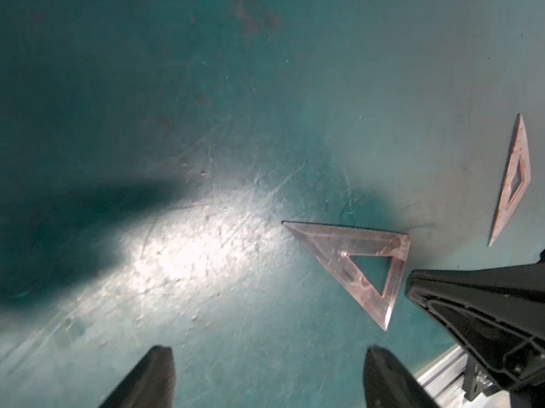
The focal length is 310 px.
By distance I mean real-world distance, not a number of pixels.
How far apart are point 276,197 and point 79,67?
0.302ft

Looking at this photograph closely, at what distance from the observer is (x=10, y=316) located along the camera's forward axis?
0.342 feet

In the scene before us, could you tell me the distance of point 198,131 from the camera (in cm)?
12.3

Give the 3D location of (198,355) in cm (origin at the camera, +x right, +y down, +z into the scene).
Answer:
(-3.5, 6.7, 15.0)

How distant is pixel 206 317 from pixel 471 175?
0.233 m

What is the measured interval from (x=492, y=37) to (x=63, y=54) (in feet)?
0.883

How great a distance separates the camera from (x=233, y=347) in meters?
0.162

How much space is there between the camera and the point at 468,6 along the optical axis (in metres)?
0.200

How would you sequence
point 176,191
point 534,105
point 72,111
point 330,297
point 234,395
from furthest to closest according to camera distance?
point 534,105, point 330,297, point 234,395, point 176,191, point 72,111

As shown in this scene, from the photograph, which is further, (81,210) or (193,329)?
(193,329)

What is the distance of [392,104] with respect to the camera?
0.182 meters

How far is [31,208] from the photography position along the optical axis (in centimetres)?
10.0

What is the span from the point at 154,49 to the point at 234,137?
4.3cm

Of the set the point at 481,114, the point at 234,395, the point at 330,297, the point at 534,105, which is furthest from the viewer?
the point at 534,105

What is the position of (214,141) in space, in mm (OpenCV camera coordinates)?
(-24, -24, 128)

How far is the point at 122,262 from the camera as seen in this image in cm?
12.0

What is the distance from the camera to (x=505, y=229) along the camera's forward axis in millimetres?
324

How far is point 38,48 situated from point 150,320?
100 mm

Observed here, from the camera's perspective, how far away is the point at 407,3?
170 mm

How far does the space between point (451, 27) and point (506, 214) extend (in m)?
0.202

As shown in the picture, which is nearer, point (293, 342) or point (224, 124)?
point (224, 124)

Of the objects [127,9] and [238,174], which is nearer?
[127,9]

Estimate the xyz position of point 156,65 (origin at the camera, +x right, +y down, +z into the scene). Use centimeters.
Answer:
(-4.1, -4.6, 10.9)
